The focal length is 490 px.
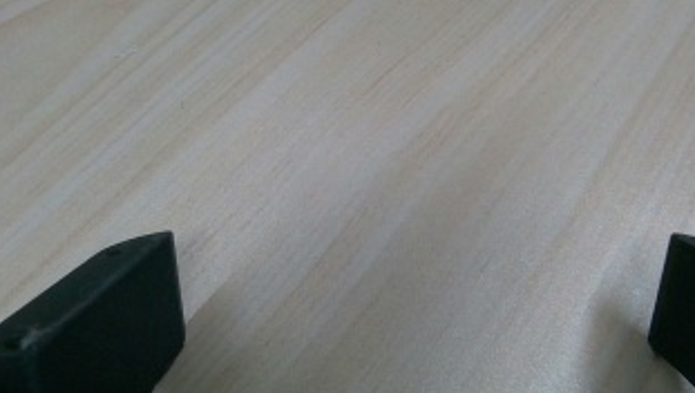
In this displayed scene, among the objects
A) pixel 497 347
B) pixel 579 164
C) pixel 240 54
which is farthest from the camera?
pixel 240 54

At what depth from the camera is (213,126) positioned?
0.125 metres

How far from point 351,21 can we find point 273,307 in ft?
0.280

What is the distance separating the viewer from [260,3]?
0.480 feet

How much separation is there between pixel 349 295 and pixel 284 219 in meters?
0.023

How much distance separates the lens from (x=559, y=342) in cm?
9.6

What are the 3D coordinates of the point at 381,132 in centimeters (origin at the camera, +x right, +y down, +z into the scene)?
(0.9, -1.6, 12.2)

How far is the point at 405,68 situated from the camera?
0.434 ft

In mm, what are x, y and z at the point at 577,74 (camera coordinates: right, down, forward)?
(63, -33, 129)

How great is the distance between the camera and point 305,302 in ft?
0.335

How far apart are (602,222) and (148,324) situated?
96 mm

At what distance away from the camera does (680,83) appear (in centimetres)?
12.7

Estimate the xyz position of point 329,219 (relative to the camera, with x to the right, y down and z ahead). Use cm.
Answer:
(-0.4, 0.5, 11.1)

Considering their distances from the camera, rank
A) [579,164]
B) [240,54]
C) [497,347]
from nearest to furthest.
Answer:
1. [497,347]
2. [579,164]
3. [240,54]

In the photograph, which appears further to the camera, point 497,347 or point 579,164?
point 579,164

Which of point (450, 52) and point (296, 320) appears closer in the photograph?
point (296, 320)

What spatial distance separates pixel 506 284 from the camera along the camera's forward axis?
0.102m

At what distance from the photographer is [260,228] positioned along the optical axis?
11.1cm

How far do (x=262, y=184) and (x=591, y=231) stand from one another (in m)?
0.077

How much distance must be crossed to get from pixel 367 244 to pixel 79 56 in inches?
3.82

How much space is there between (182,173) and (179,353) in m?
0.044

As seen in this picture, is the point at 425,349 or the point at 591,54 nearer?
the point at 425,349

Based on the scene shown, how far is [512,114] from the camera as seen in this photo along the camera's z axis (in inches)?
4.87
